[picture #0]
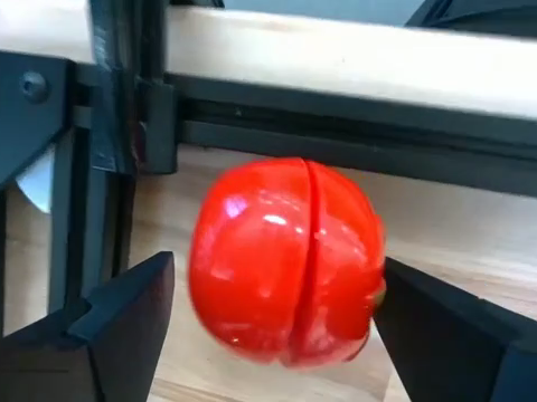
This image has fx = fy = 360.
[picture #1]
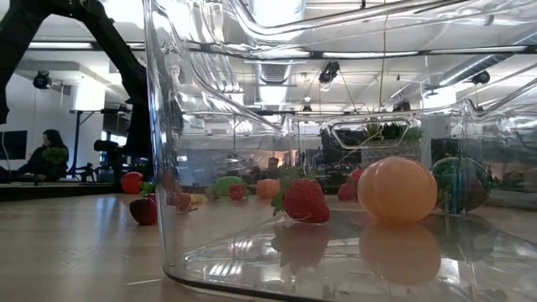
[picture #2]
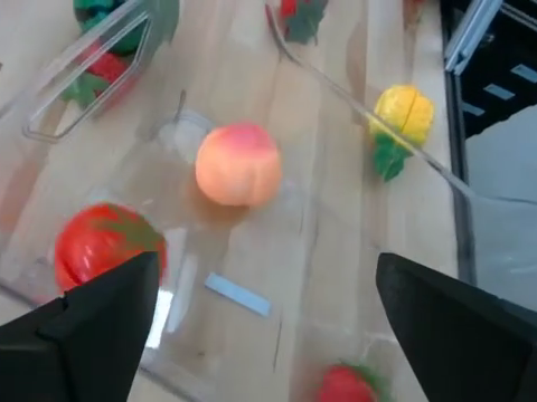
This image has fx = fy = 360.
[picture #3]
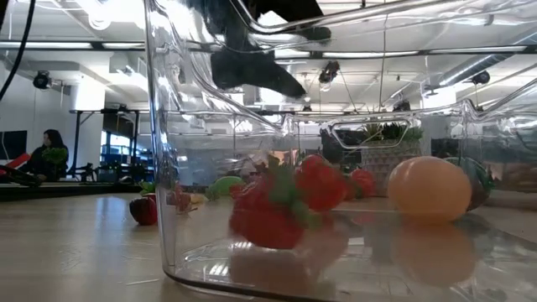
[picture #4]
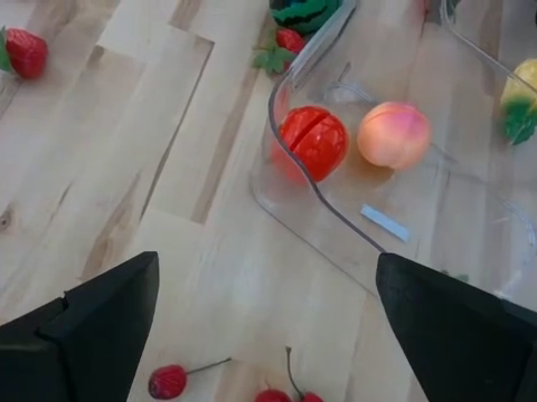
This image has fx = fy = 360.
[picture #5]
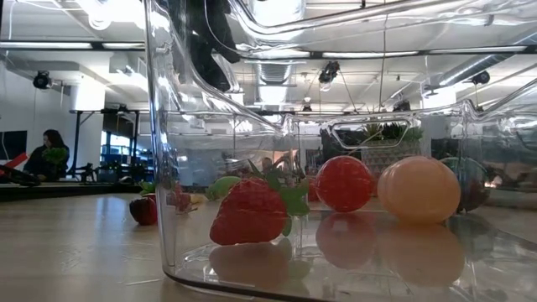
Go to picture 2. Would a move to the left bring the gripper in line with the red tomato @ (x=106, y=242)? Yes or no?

Yes

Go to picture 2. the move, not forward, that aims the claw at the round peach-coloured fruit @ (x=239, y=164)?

Left: 0.009 meters, up: 0.006 meters

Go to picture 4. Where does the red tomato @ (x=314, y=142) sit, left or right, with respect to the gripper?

Right

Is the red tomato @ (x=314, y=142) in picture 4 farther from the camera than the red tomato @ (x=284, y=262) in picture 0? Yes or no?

Yes

